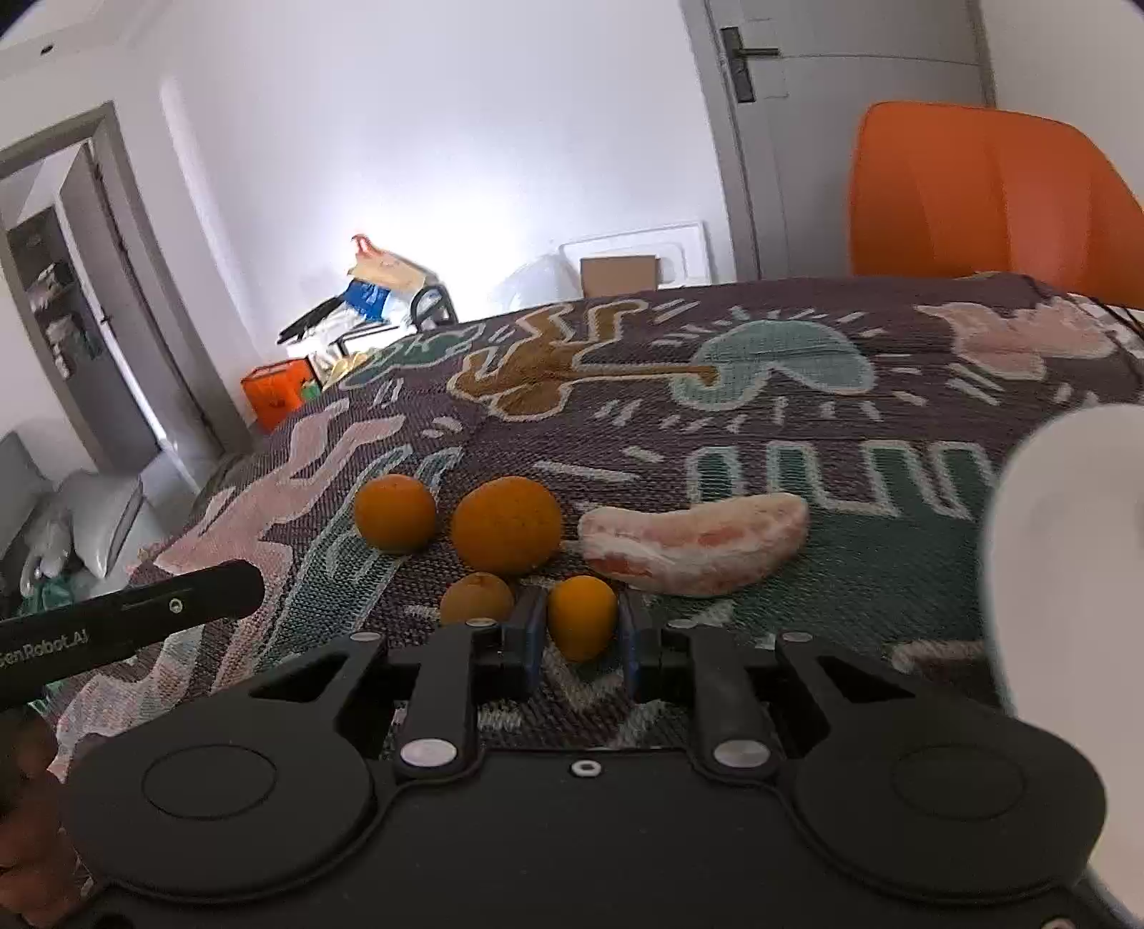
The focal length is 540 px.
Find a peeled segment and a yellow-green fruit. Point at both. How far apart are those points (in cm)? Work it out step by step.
Peeled segment: at (708, 549), depth: about 17.0 cm
Yellow-green fruit: at (478, 594), depth: about 17.0 cm
Gap in the image plane: about 7.7 cm
Depth gap = 17.0 - 17.0 = 0.0 cm
Distance = sqrt(gap in the image plane^2 + depth gap^2) = sqrt(7.7^2 + 0.0^2) = 7.7 cm
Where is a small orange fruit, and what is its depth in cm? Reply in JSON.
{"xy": [395, 511], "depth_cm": 22.0}
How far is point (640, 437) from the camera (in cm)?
26.2
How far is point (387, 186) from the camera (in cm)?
158.6
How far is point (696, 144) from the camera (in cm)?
128.6
